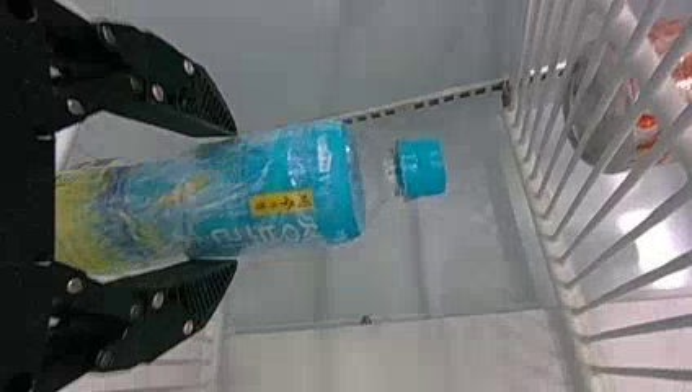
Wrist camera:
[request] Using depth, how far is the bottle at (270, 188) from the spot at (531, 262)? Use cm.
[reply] About 23.6 cm
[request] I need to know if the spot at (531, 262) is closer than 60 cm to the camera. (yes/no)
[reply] Yes
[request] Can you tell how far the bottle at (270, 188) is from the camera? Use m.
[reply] About 0.153 m
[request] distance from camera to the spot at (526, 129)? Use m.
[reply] About 0.276 m
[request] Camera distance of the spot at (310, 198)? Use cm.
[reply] About 15.1 cm
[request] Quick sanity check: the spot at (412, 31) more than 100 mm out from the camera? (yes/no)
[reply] Yes
